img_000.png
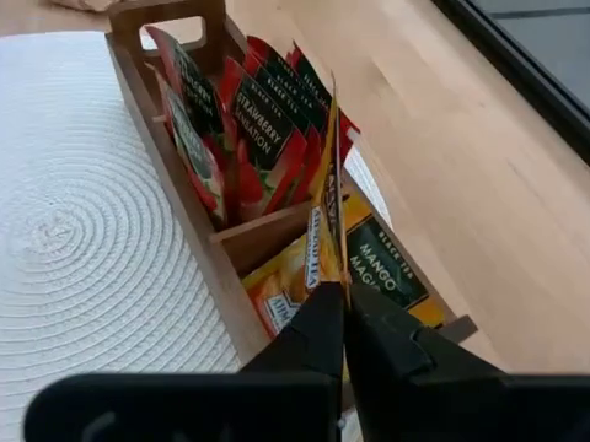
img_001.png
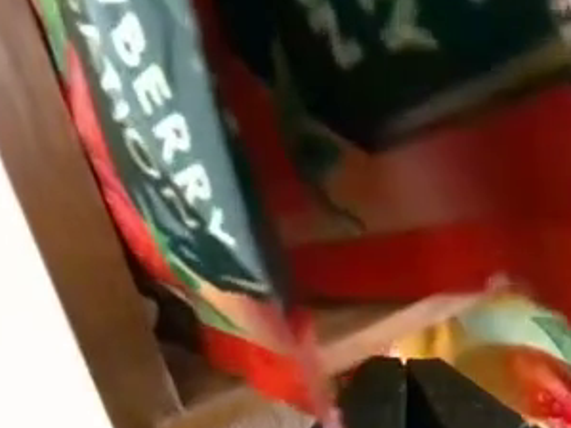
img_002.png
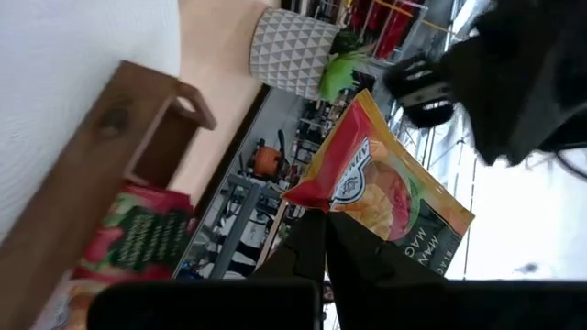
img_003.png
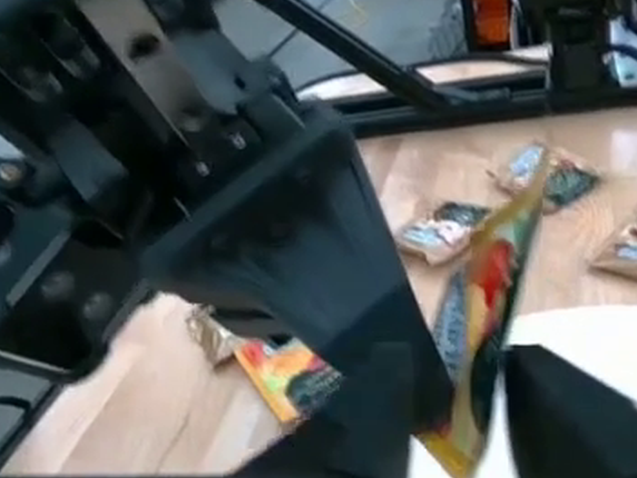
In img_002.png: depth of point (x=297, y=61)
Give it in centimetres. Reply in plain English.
I'd say 47.3 cm.

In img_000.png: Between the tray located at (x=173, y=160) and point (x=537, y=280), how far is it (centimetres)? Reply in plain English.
The distance is about 21.3 cm.

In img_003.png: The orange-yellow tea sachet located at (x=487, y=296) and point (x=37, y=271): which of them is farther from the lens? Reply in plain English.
It would be point (x=37, y=271).

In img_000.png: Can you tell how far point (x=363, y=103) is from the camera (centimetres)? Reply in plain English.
30.2 cm, roughly.

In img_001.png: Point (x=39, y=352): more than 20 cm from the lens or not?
no

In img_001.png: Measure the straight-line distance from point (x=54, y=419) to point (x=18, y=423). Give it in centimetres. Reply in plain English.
About 0.6 cm apart.

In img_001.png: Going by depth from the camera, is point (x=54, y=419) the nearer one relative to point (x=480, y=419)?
no

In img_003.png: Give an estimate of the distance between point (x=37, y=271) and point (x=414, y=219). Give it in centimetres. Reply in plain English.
That's roughly 33.9 cm.

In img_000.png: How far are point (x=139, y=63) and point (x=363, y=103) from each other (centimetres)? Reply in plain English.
15.9 cm or so.

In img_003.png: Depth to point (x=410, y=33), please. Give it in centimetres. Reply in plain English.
About 281.3 cm.

